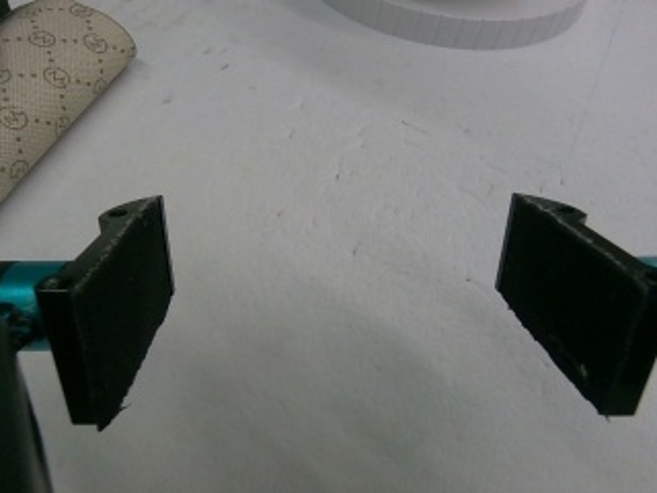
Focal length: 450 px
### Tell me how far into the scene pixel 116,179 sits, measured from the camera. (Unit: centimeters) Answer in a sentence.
Along the camera's viewing axis, pixel 116,179 is 15.5 centimeters out.

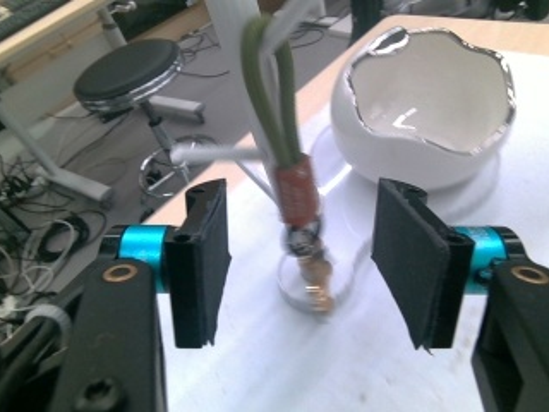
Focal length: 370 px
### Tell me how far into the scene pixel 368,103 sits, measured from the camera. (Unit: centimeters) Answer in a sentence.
Along the camera's viewing axis, pixel 368,103 is 31.8 centimeters out.

